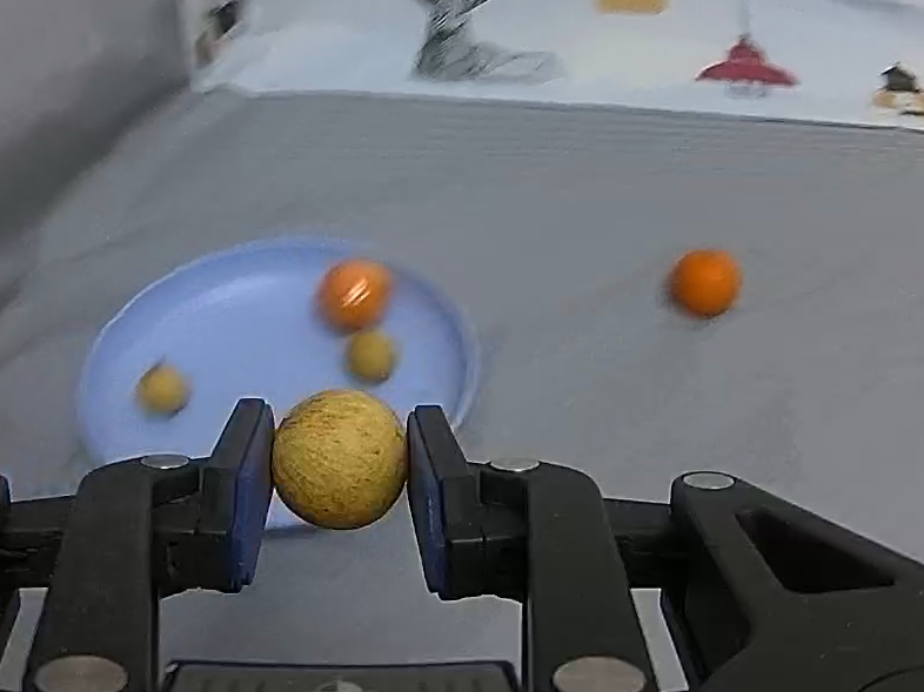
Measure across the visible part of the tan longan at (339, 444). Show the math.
Physical size ≈ 2.2 cm
Edge pixels: (339, 389), (339, 530)
Apparent size = 530 - 389 = 141 px
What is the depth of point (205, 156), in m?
0.652
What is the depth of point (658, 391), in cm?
41.7
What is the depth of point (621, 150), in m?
0.596
